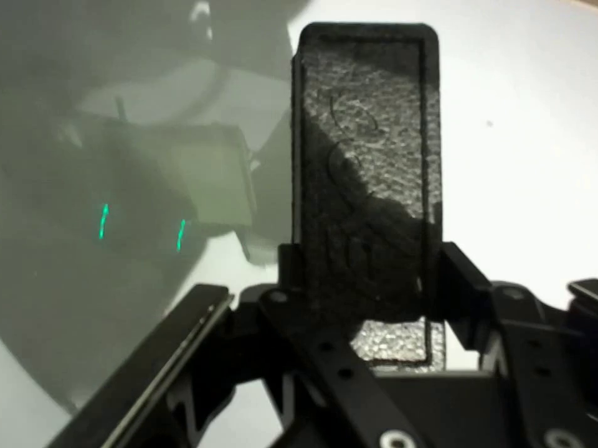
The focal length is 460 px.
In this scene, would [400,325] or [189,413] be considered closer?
[189,413]

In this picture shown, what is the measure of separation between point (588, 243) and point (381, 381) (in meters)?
0.538

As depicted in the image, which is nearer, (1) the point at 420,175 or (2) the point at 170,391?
(2) the point at 170,391

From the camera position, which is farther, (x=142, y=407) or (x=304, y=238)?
(x=304, y=238)

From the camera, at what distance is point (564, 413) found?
0.076 meters

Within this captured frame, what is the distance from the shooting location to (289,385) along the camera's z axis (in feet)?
0.343

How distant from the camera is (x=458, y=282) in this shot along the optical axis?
0.145m

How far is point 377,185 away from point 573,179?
488 mm

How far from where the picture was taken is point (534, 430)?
0.238 feet

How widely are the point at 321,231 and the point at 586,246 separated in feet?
1.631

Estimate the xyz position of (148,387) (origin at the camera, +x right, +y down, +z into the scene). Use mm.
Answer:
(-29, 32, 88)

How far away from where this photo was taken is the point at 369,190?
0.152m

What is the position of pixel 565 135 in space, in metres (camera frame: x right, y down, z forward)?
(0.314, -0.104, 0.546)

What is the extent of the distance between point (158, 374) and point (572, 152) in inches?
23.01

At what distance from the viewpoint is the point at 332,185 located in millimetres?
151

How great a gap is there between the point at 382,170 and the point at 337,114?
2.4cm

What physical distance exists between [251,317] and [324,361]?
1.42 inches

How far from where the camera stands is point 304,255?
14.9 centimetres

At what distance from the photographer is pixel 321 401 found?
83mm

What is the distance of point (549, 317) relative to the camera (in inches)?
4.89

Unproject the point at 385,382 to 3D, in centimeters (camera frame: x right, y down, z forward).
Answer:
(1.8, 3.3, 9.4)
